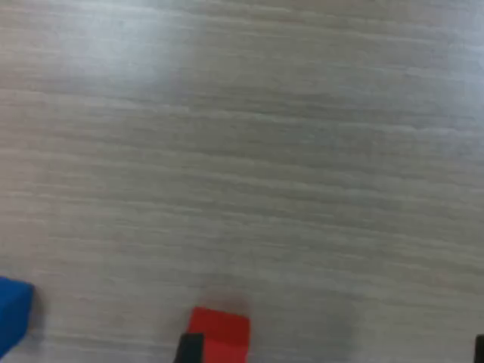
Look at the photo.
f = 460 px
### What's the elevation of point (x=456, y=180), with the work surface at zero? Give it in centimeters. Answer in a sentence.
Measured up from the work surface, point (x=456, y=180) is at 0.0 centimetres.

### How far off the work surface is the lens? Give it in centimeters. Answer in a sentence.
The lens's height over the work surface is 19.0 centimetres.

